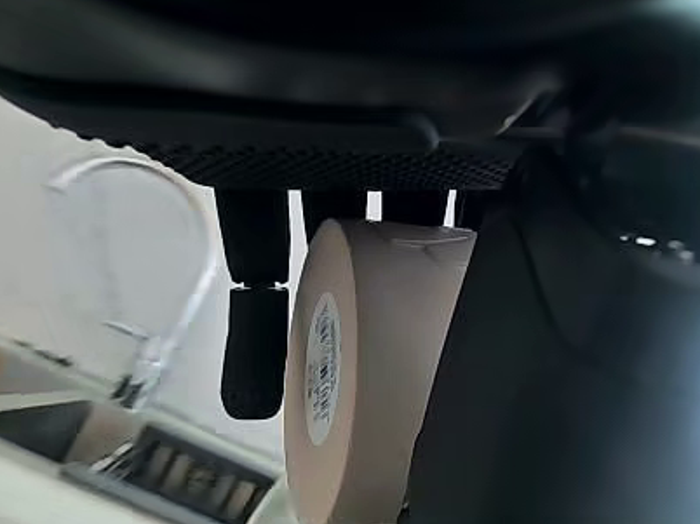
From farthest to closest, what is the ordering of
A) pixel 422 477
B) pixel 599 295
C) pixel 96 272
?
1. pixel 96 272
2. pixel 422 477
3. pixel 599 295

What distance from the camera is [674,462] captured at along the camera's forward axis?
5.9 centimetres

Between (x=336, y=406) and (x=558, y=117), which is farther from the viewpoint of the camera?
(x=336, y=406)

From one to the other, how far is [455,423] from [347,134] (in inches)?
1.64

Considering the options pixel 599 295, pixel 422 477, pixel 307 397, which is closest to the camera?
pixel 599 295

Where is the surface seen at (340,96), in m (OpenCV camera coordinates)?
(-0.001, -0.019, 0.061)

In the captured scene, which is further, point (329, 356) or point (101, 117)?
point (329, 356)

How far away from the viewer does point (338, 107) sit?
0.206 feet

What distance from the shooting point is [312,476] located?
0.331 ft

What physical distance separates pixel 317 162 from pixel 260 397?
79 millimetres

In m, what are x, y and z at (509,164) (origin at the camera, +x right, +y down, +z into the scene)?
(0.027, -0.016, 0.088)

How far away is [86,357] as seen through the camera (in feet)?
2.729

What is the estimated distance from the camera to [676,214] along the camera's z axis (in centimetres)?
5.5

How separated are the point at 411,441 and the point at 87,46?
69 millimetres

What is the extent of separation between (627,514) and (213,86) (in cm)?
7.0

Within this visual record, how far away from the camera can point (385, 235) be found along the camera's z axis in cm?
10.2

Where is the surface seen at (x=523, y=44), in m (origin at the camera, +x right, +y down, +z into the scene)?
(0.017, -0.021, 0.053)

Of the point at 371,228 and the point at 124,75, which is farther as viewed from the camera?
the point at 371,228

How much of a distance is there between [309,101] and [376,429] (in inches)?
2.07

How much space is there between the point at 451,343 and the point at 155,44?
0.052 meters

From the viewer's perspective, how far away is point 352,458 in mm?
86

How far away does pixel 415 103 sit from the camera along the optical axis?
0.062m

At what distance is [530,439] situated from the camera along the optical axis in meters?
0.064
